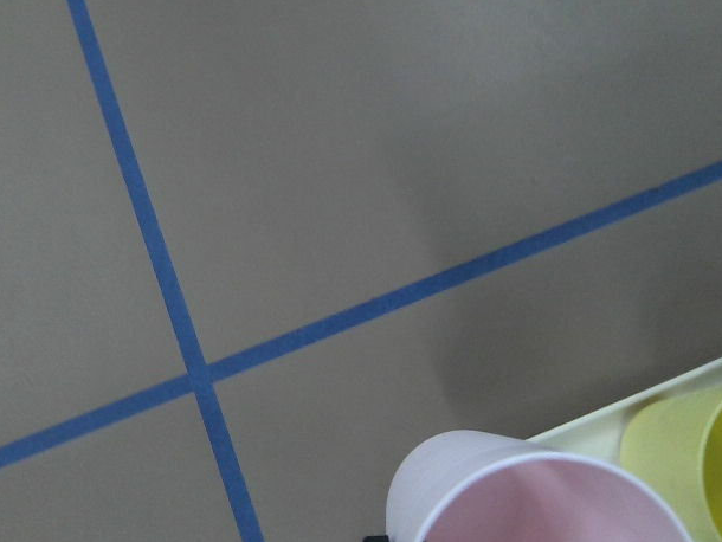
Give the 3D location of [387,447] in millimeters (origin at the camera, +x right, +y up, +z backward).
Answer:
(13, -88, -273)

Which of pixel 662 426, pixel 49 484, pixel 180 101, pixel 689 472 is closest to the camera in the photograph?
pixel 689 472

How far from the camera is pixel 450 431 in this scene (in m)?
0.277

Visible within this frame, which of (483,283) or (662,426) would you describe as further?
(483,283)

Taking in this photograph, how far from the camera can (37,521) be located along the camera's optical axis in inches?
10.33

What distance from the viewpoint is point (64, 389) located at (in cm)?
27.7

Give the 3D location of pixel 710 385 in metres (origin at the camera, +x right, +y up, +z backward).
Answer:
(0.177, -0.058, -0.278)

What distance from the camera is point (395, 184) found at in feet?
1.001

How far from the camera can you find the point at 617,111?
31.7 cm

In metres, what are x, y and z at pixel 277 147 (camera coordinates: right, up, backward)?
(-0.047, 0.069, -0.309)

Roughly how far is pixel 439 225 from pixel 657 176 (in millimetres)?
126

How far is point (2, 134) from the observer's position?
0.308 meters

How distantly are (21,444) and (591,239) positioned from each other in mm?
312

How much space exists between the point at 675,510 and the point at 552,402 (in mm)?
78

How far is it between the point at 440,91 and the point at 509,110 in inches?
1.60

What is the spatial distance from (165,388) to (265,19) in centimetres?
21.9

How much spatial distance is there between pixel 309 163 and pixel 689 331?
0.221 metres

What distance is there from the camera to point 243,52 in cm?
32.2

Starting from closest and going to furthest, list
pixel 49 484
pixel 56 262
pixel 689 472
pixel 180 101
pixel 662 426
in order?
pixel 689 472 < pixel 662 426 < pixel 49 484 < pixel 56 262 < pixel 180 101

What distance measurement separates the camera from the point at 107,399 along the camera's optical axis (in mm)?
276

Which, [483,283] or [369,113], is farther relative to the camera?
[369,113]

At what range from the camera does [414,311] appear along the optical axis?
0.948ft
